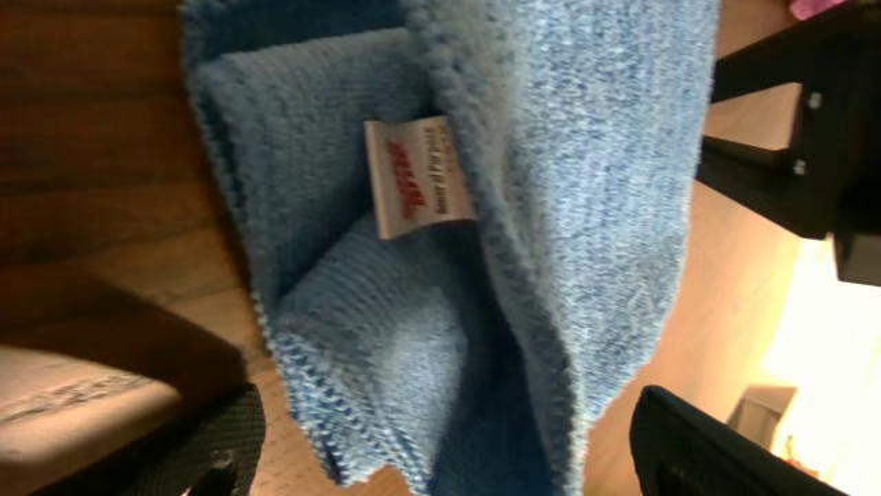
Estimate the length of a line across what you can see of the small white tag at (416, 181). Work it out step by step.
Real size ≈ 1.8 cm
Endpoints: (402, 124), (426, 223)
Size in the image = sqrt((426 - 402)^2 + (223 - 124)^2) = 102 px
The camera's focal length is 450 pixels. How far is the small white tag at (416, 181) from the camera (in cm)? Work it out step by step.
Distance = focal length * real size / size in the image = 450 * 1.8 / 102 = 7.9 cm
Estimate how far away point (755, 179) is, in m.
0.161
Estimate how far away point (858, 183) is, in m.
0.137
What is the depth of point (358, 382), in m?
0.080
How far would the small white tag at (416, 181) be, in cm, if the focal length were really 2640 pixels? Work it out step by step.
Distance = focal length * real size / size in the image = 2640 * 1.8 / 102 = 46.6 cm
